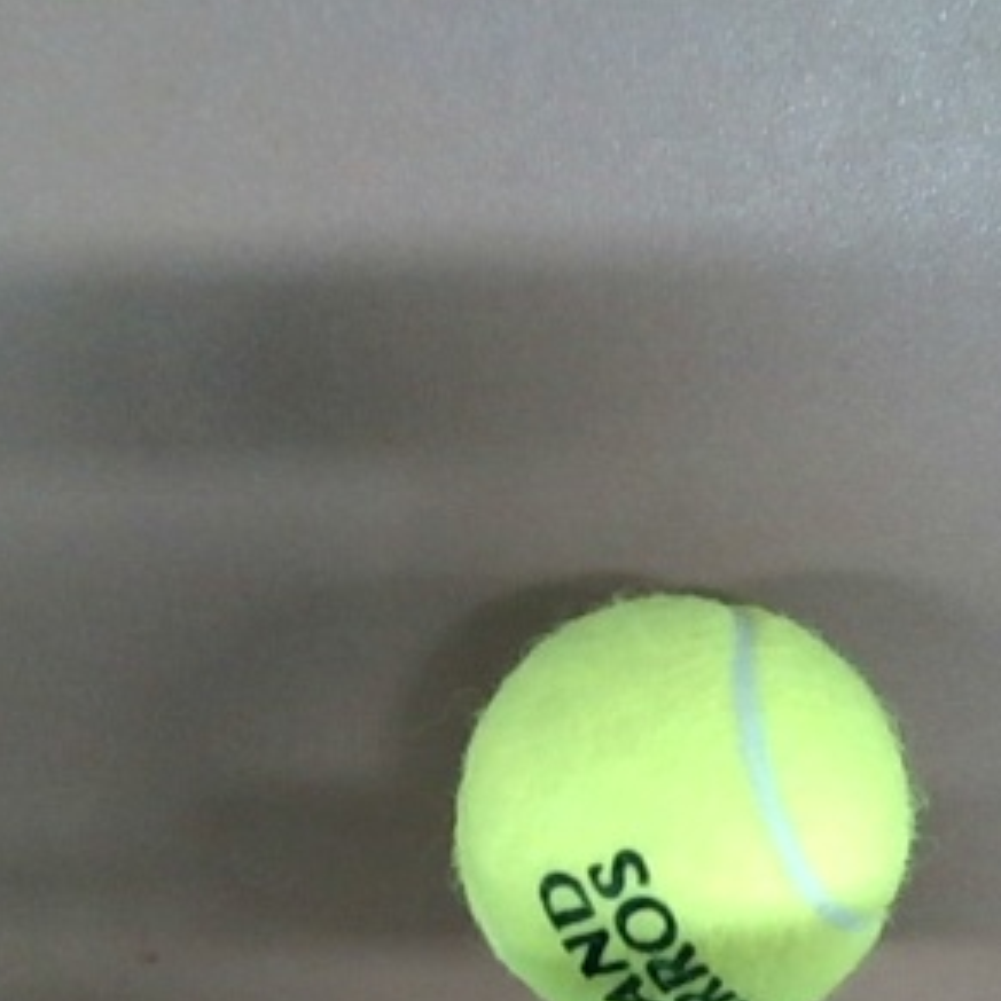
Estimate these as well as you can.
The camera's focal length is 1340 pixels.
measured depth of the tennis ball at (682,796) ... 7 in
